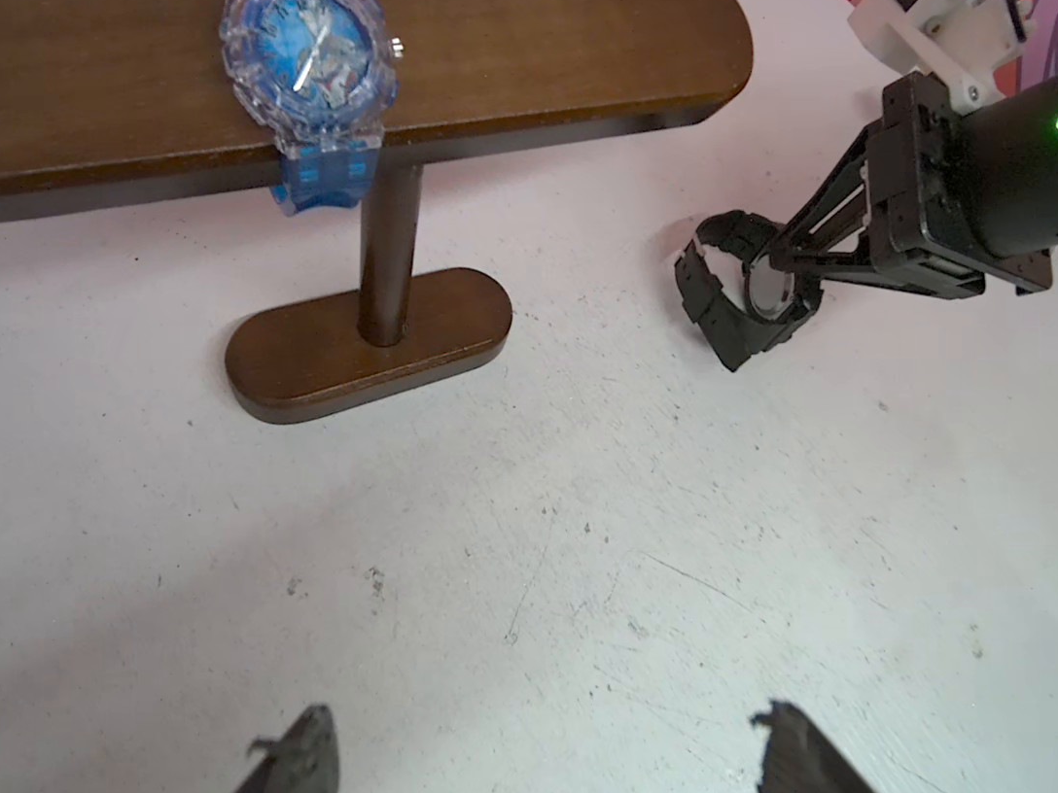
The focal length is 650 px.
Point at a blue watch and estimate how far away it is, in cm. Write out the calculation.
Pixel: (311, 55)
Endpoints: (229, 77), (394, 65)
Span in the image = √((394 - 229)² + (77 - 65)²) = 165 px
True span ≈ 3.6 cm
Depth = focal length · true span / span in the image = 650 · 3.6 / 165 = 14.2 cm
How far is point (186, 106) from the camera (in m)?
0.144
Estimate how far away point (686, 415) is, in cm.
33.0
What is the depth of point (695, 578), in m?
0.289
